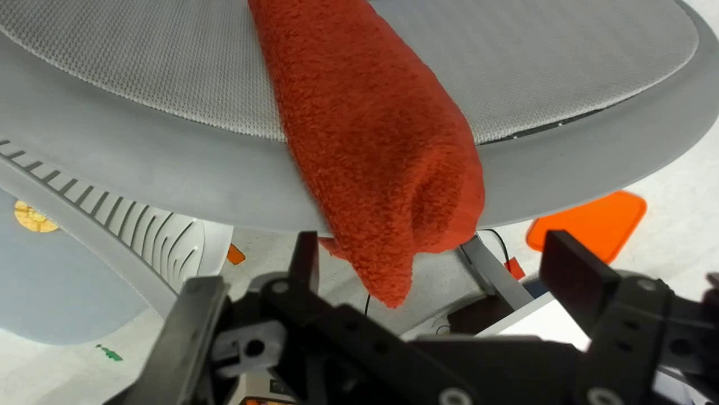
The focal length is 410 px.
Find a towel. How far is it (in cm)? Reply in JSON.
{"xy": [371, 124], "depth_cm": 21.0}
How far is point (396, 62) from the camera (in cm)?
23.1
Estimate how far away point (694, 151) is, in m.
1.377
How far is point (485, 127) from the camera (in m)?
0.244
